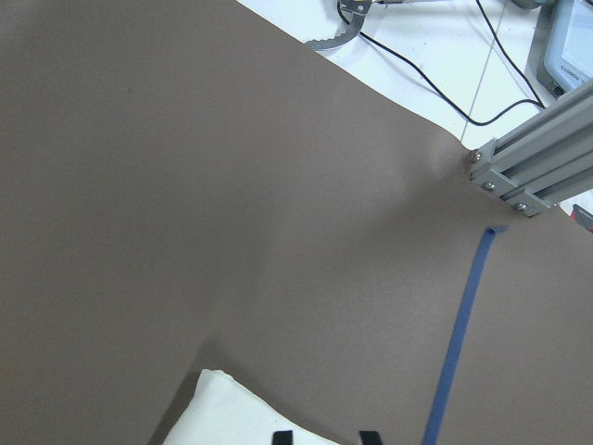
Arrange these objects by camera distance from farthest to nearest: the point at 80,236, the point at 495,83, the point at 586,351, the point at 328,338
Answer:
the point at 495,83
the point at 586,351
the point at 328,338
the point at 80,236

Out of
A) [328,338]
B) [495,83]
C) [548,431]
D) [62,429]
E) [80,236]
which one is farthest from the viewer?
[495,83]

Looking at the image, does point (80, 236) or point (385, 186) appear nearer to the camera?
point (80, 236)

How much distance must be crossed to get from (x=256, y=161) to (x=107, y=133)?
9.5 centimetres

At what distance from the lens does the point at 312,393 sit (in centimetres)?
25.8

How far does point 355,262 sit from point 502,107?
0.39m

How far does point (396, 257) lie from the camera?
0.31m

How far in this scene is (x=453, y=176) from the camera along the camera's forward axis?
1.144ft

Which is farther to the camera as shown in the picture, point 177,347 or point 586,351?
point 586,351

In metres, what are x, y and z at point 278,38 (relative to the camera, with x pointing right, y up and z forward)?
(-0.014, 0.145, 0.334)

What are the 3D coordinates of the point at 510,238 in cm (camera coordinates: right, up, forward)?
(17.4, -1.1, 35.0)

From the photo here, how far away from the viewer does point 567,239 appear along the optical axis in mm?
372

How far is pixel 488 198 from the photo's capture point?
35.3 centimetres

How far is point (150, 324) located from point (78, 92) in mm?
151

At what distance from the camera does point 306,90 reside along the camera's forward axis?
1.074ft

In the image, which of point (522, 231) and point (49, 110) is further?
point (522, 231)

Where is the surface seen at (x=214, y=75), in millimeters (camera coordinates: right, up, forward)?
(-58, 106, 305)

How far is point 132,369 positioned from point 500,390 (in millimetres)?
245

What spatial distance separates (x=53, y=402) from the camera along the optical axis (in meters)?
0.21

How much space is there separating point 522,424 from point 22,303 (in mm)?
325

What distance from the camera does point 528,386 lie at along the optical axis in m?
0.31

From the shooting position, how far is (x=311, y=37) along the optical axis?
0.48 meters

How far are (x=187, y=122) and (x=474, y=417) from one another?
276 millimetres
